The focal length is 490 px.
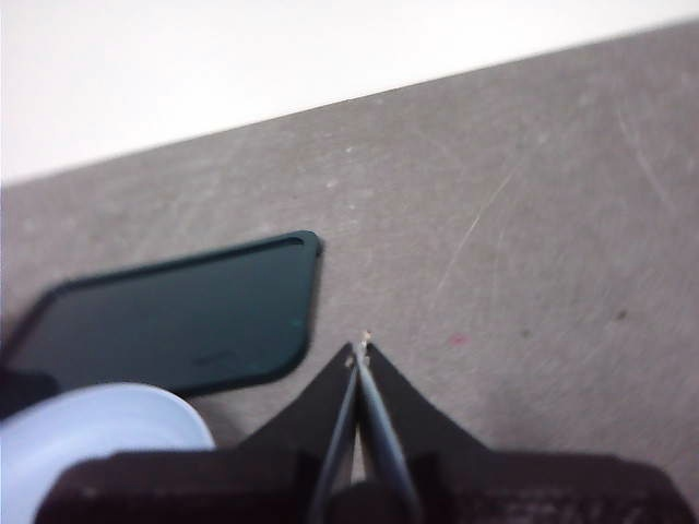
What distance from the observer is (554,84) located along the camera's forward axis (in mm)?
581

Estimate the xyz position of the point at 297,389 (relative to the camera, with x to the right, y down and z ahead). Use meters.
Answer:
(-0.036, 0.077, 0.295)

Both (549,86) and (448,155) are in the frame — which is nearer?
(448,155)

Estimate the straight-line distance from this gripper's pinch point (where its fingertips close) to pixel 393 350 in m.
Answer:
0.18

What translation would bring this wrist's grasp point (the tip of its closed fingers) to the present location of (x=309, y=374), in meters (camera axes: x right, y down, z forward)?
(-0.031, 0.041, 0.178)

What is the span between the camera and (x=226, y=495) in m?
0.05

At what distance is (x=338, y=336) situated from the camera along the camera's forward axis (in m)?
0.32

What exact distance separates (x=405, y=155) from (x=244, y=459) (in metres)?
0.49

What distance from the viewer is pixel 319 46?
696 mm

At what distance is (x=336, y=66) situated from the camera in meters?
0.71

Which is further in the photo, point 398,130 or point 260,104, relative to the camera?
point 260,104

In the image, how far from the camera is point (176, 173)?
0.65 meters

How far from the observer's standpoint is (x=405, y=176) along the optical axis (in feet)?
1.59

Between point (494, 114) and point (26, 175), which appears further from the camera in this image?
point (26, 175)

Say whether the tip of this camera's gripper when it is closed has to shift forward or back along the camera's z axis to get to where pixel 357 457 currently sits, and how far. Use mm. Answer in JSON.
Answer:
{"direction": "forward", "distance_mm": 114}

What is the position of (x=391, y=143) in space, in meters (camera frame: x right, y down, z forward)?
(0.038, -0.133, 0.557)

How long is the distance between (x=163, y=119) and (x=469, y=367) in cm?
65.3

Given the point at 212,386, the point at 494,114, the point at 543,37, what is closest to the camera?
the point at 212,386

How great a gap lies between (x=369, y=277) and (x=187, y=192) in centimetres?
32.0

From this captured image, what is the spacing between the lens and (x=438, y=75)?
718mm

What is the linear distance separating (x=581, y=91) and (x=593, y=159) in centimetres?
16.7

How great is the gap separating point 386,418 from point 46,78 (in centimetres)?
82.7

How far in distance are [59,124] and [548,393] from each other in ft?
2.60

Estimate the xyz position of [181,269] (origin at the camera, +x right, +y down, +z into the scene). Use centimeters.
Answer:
(-15.4, 0.8, 43.1)

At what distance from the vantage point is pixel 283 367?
30.4 centimetres

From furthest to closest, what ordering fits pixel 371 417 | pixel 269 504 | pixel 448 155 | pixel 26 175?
1. pixel 26 175
2. pixel 448 155
3. pixel 371 417
4. pixel 269 504

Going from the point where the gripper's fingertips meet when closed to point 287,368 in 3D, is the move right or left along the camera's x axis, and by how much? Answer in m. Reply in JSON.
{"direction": "left", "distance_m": 0.045}
